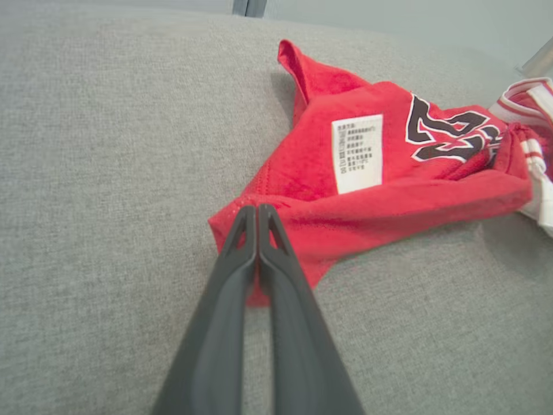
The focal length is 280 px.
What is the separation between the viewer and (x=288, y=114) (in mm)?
226

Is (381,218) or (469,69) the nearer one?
(381,218)

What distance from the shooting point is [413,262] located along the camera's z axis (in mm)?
191

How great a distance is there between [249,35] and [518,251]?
0.312 m

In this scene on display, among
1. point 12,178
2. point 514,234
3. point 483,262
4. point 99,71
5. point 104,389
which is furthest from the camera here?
point 514,234

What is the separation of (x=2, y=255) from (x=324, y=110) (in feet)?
0.642

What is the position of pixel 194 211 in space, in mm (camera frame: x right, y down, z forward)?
(-47, 2, 157)

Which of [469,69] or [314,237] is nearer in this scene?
[314,237]

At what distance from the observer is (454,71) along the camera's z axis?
0.395m

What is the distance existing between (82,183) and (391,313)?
7.48 inches

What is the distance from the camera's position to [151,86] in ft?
0.648

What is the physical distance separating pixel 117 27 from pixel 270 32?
162 millimetres

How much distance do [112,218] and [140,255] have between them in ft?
0.085

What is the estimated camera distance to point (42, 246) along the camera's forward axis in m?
0.122

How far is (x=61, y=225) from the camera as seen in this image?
0.130 meters

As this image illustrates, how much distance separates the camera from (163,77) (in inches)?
8.14

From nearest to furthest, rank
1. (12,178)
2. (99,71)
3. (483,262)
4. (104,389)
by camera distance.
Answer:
(104,389), (12,178), (99,71), (483,262)

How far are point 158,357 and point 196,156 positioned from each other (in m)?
0.115

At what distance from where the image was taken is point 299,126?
180 millimetres

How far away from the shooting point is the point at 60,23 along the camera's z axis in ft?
0.698

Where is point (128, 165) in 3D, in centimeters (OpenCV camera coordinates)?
(-8.8, -2.5, 15.8)

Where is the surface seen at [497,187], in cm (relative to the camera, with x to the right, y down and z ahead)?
(13.3, -1.2, 18.1)

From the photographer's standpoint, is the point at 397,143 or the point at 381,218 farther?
the point at 397,143
